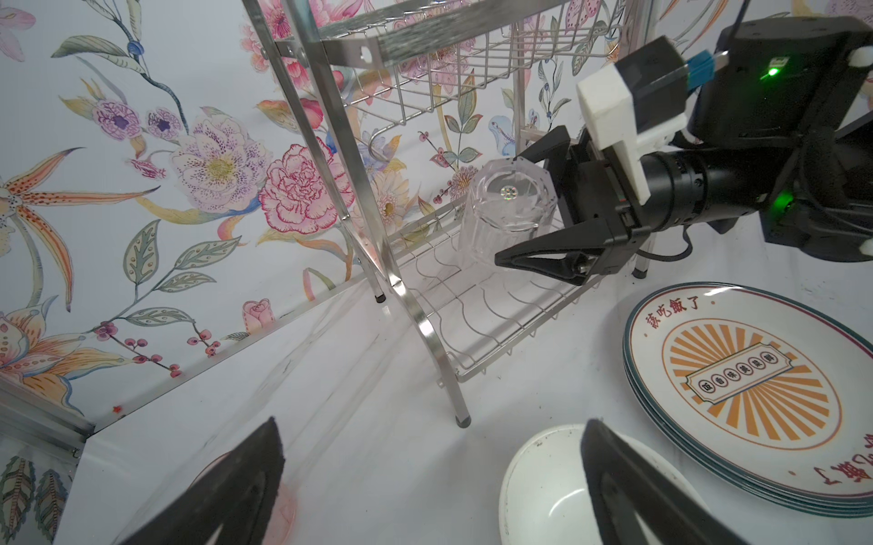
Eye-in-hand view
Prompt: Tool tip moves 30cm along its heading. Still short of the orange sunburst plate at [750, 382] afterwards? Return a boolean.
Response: false

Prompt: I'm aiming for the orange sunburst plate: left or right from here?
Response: right

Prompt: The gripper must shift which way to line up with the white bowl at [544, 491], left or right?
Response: right

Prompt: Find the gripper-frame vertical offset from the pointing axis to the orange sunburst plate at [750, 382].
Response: down: 13.4cm

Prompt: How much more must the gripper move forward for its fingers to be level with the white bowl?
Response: 6.9cm

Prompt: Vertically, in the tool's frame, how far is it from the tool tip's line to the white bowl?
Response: down: 15.2cm

